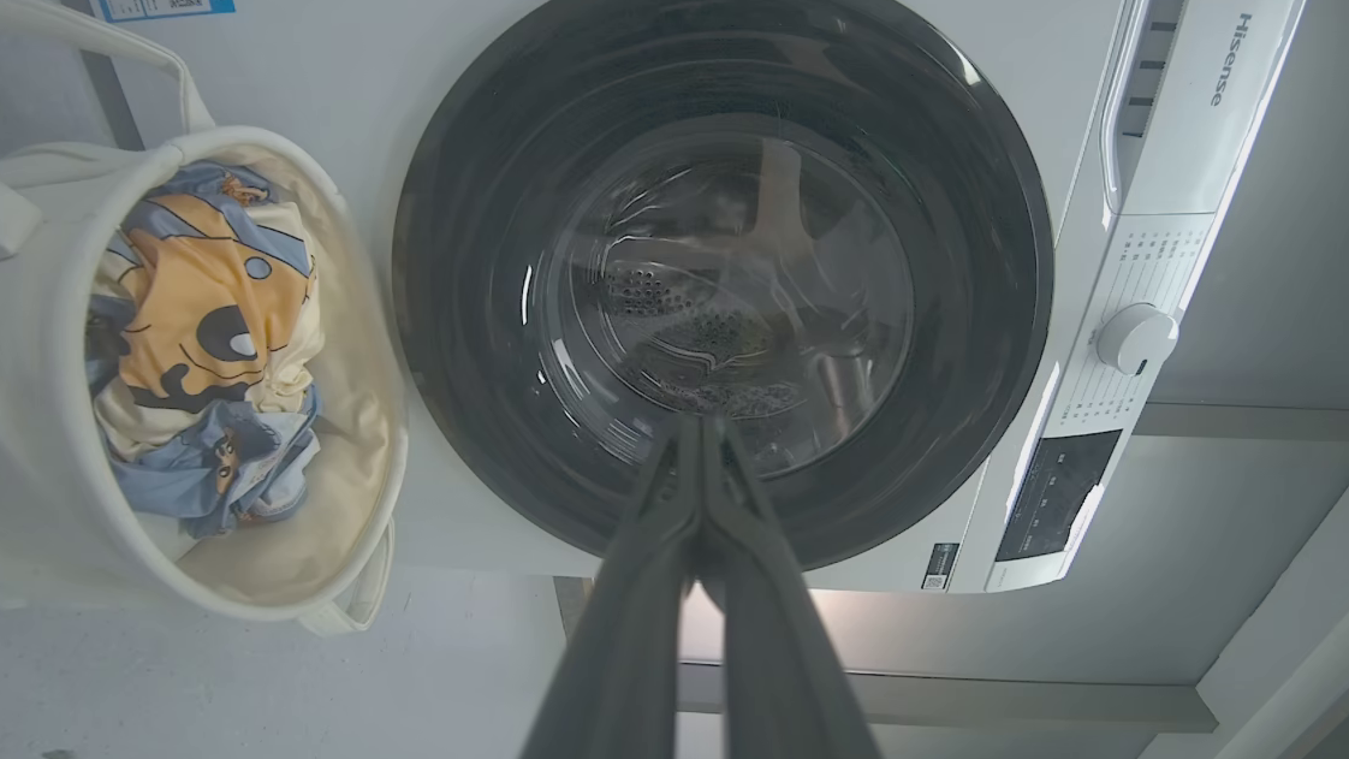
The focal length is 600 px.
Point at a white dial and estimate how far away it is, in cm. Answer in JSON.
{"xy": [1134, 338], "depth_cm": 50.0}
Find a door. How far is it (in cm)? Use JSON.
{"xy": [476, 185], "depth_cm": 40.0}
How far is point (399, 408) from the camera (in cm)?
50.6
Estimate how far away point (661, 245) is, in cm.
48.7
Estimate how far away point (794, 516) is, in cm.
55.4
